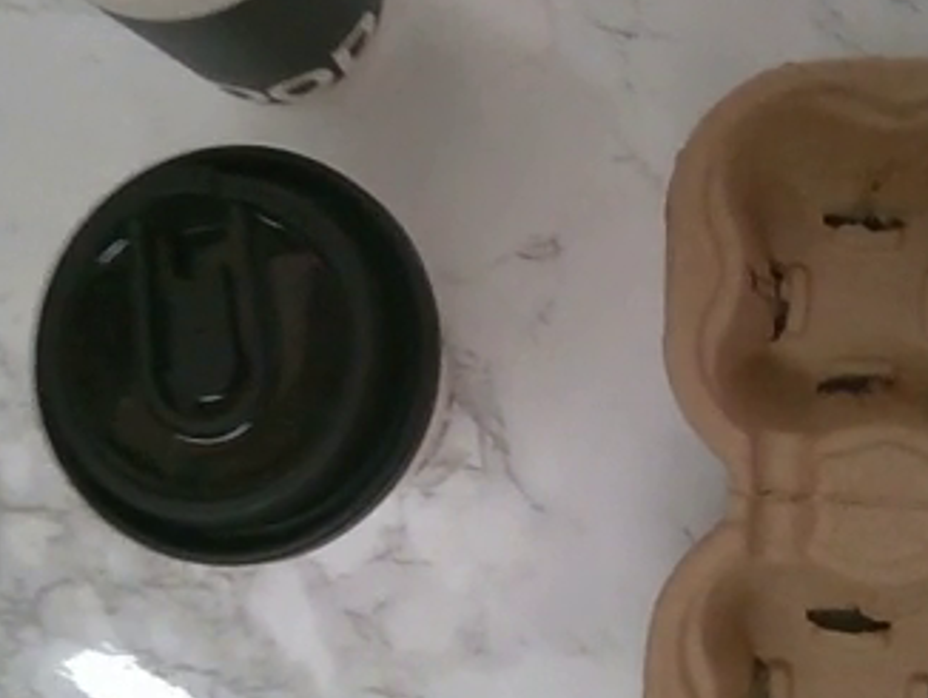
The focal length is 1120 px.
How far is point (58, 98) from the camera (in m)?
0.369
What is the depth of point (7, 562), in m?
0.358
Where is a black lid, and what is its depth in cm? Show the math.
Location: (240, 317)
Edge pixels: (90, 503), (384, 209)
Size in pixels = √((384 - 90)² + (503 - 209)²) = 416 px
True size ≈ 8.7 cm
Depth = focal length · true size / size in pixels = 1120 · 8.7 / 416 = 23.4 cm
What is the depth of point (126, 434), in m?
0.226
